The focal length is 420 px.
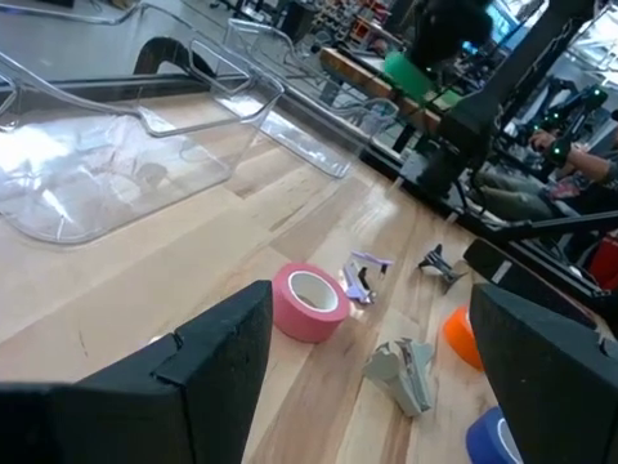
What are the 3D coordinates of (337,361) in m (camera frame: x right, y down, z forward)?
(0.022, 0.097, 0.311)

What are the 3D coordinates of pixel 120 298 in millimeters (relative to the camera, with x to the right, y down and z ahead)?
(-119, 42, 270)

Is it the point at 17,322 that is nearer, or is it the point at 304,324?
the point at 17,322

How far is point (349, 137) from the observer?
0.753 metres

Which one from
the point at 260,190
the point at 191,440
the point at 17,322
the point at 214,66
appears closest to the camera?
the point at 191,440

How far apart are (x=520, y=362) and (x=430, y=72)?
47.4 centimetres

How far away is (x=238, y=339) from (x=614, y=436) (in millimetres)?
62

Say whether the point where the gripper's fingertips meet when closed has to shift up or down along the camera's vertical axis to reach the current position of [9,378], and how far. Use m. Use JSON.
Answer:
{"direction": "down", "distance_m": 0.050}

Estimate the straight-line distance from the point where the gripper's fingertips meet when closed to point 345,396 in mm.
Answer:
202

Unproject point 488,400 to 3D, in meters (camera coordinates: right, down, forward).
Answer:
(0.158, 0.148, 0.353)

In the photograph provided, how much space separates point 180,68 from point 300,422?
52.8 centimetres

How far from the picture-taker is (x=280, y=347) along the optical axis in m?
0.296

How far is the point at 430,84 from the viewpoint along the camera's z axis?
1.610ft

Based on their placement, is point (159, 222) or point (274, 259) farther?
point (274, 259)

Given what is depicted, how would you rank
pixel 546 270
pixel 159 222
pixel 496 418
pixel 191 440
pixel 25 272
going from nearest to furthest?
pixel 191 440
pixel 25 272
pixel 496 418
pixel 159 222
pixel 546 270

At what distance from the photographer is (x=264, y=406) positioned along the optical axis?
0.253 metres

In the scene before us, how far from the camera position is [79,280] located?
26.8cm

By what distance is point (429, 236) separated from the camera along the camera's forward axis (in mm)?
591

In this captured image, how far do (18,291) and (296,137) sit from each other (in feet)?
1.556

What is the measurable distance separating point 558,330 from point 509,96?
641 mm

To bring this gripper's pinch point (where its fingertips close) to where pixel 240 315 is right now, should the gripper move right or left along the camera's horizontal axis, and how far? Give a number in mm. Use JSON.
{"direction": "left", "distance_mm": 31}

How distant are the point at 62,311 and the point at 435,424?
26.1 centimetres

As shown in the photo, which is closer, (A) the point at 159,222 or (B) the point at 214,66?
(A) the point at 159,222

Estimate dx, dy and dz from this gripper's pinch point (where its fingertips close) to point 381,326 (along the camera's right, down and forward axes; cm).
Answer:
(4.8, 6.4, 26.0)

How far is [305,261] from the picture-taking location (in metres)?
0.398

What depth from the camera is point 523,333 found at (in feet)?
0.261

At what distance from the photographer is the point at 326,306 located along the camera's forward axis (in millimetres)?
323
